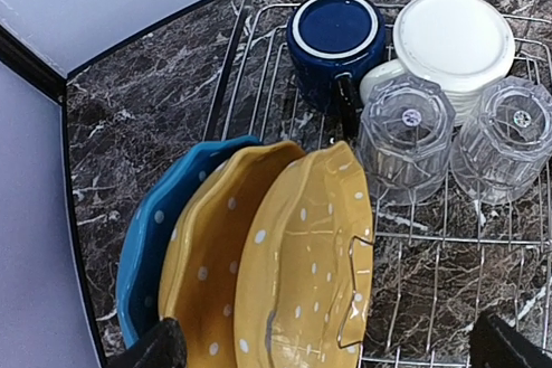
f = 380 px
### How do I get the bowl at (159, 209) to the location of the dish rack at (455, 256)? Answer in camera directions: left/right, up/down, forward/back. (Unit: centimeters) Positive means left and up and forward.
[-20.4, -7.3, +14.5]

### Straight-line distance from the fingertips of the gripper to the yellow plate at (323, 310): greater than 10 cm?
Yes.

